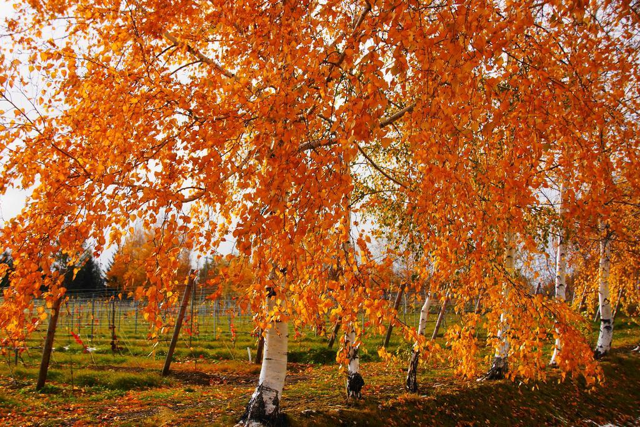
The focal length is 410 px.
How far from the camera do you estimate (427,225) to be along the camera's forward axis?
526 centimetres

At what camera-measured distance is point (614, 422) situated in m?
8.09

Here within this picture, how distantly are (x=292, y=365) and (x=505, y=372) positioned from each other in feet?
18.4

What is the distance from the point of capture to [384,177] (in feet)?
28.6

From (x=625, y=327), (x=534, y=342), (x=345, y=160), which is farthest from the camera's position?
(x=625, y=327)

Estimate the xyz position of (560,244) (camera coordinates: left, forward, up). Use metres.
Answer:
(-5.57, 9.43, -0.72)

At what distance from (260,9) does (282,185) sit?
2555 millimetres

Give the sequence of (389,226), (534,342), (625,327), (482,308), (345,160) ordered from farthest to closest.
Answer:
(625,327)
(389,226)
(482,308)
(534,342)
(345,160)

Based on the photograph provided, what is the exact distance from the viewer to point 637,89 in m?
4.38

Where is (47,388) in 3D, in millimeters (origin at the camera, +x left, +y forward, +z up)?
(4964, 7426, -3184)

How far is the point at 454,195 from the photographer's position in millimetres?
5430

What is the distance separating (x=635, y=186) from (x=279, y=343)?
4.59m

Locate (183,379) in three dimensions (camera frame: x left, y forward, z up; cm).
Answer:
(310, 925, -375)

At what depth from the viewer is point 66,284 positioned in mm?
20250

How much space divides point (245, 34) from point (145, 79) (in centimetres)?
124

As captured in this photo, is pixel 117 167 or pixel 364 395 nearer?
pixel 117 167

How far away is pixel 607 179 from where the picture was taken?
379 centimetres

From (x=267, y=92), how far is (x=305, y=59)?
3.35 ft

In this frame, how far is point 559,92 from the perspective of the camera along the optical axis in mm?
3262

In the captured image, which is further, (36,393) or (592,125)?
(36,393)

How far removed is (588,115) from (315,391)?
629cm

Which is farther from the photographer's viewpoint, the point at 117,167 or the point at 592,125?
the point at 592,125

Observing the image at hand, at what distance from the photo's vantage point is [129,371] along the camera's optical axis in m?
9.66
